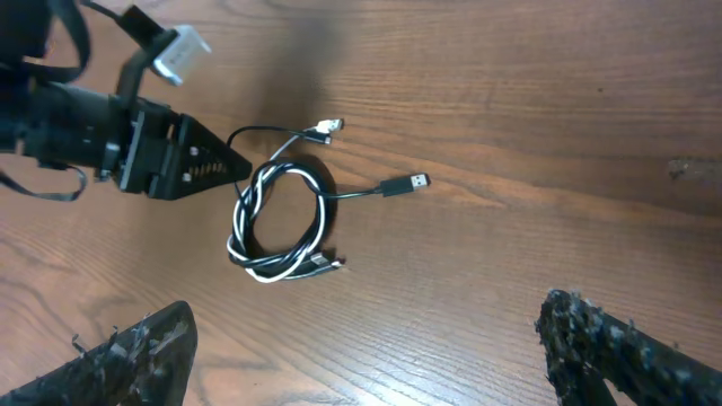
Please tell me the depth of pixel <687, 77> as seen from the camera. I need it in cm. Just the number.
25.6
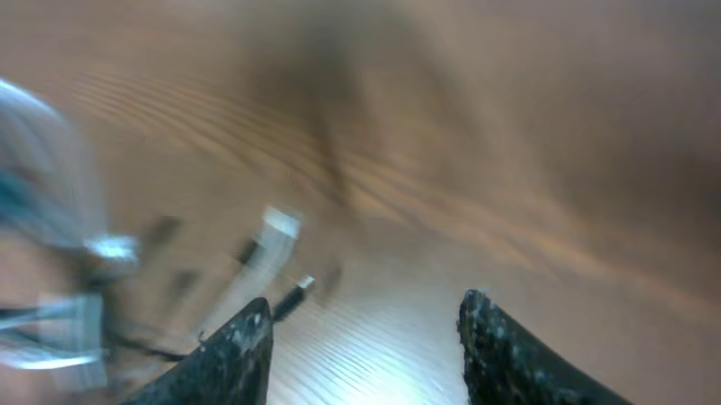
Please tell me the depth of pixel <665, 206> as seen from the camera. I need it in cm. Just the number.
23.0
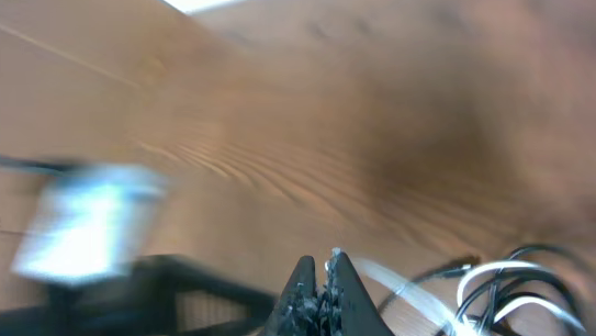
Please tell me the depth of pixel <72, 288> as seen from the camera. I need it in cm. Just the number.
17.8
